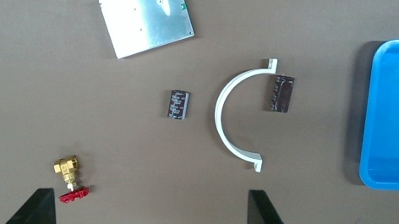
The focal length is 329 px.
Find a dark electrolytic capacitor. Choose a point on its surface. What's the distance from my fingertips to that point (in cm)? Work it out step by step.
Where the fingertips would meet: at (151, 207), depth ~ 16.4 cm
Dark electrolytic capacitor: at (179, 105), depth ~ 55.5 cm
Ahead = object depth - fingertip depth = 55.5 - 16.4 = 39.1 cm
Right of the fingertips ~ 2.4 cm
Down from the fingertips ~ -2.6 cm
Distance = sqrt(ahead**2 + right**2 + down**2) = sqrt(39.1**2 + 2.4**2 + (-2.6)**2) = 39.3 cm
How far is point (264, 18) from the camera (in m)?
0.563
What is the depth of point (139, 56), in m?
0.570
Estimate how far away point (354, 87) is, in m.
0.581
